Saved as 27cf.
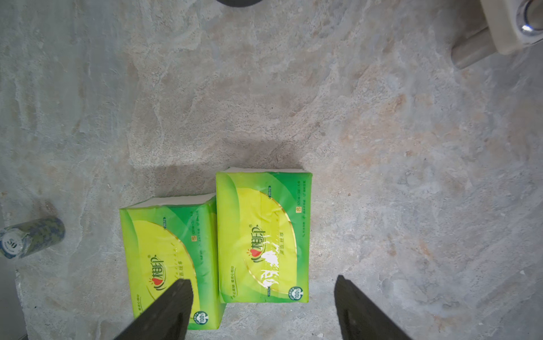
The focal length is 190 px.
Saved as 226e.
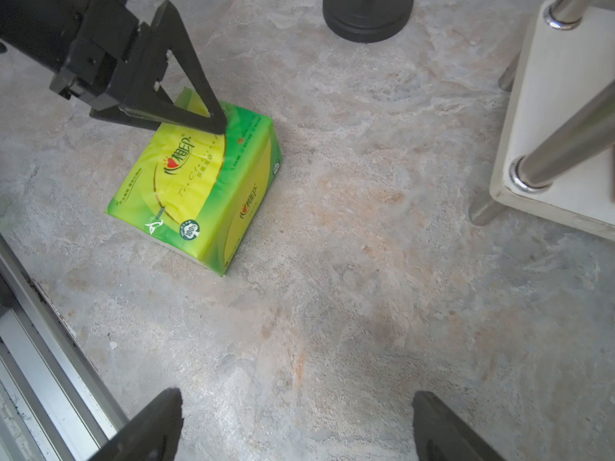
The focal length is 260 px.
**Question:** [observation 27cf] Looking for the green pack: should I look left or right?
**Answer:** Left.

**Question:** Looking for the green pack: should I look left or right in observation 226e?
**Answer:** Left.

